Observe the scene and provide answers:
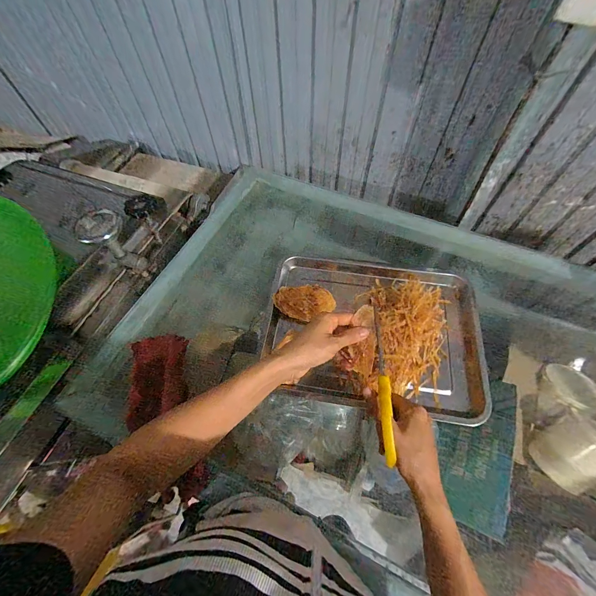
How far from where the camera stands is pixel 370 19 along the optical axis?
0.577 m

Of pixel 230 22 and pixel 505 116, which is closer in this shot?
pixel 505 116

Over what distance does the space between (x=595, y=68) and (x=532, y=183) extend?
9.13 inches

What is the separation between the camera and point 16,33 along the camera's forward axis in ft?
2.915

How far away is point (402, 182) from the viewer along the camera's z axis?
0.839 meters

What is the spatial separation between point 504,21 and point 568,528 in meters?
1.181

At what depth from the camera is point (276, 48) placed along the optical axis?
68.0cm

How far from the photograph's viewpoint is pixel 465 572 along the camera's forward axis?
28.8cm

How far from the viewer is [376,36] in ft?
1.955

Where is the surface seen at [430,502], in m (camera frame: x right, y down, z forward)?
(0.147, 0.225, 0.320)

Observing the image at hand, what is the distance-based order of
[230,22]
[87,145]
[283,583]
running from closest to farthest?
1. [283,583]
2. [230,22]
3. [87,145]

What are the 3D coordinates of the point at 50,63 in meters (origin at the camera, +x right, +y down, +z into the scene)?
(-0.810, -0.769, 0.948)

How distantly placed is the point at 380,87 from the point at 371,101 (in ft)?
0.112

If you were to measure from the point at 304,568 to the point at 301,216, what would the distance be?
0.626m

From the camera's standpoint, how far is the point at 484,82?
592 millimetres

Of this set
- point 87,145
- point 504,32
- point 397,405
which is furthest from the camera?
point 87,145

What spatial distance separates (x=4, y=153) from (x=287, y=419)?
4.242 feet

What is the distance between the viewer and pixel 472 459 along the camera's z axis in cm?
87.9

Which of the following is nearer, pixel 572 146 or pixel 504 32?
pixel 504 32

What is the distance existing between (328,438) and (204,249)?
2.723 feet

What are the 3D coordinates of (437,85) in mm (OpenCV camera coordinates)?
(303, -462, 628)

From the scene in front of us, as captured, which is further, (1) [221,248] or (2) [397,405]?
(1) [221,248]

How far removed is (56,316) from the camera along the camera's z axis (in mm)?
552
